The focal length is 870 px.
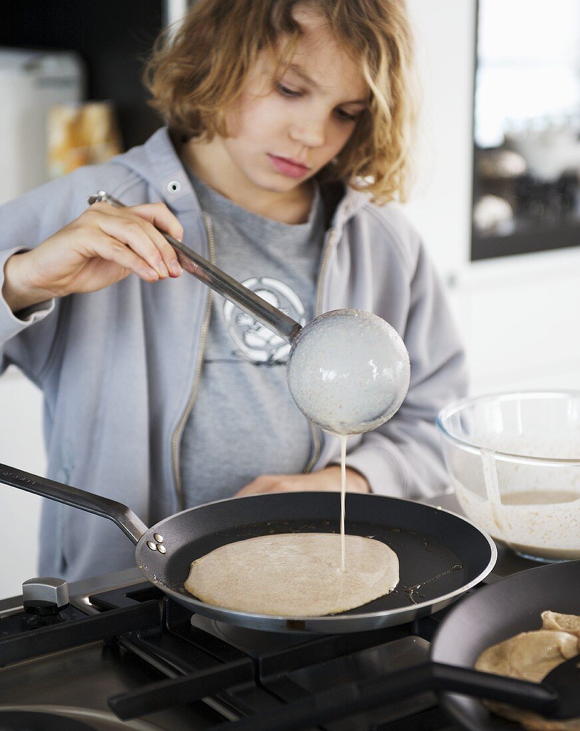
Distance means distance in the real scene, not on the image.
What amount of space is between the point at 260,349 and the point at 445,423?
38 cm

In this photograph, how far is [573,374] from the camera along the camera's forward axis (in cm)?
308

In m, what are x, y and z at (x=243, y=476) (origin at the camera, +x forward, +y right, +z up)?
(1.26, -0.07, -0.16)

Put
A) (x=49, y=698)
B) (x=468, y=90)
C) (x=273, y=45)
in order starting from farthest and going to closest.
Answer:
(x=468, y=90)
(x=273, y=45)
(x=49, y=698)

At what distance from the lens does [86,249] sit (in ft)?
3.13

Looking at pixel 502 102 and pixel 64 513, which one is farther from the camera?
pixel 502 102

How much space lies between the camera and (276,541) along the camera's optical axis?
0.85 meters

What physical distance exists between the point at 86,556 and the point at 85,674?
1.86ft

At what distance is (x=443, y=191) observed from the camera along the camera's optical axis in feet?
8.54

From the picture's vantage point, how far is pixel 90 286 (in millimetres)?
1068

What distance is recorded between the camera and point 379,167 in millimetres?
1314

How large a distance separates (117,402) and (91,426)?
52mm

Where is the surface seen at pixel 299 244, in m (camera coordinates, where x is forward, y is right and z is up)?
(1.32, 0.01, 0.18)

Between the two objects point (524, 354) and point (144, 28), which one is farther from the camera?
point (524, 354)

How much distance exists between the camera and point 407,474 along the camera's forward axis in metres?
1.26

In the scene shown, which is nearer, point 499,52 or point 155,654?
point 155,654

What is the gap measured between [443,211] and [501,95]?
0.51 m

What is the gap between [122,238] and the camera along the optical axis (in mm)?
937

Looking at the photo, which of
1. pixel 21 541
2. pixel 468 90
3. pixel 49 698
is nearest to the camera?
pixel 49 698

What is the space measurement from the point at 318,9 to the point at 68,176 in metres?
0.41

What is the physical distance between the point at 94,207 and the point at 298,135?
29 centimetres

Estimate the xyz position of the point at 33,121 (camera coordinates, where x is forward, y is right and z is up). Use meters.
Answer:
(2.26, -0.67, 0.63)

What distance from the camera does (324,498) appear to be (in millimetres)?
927
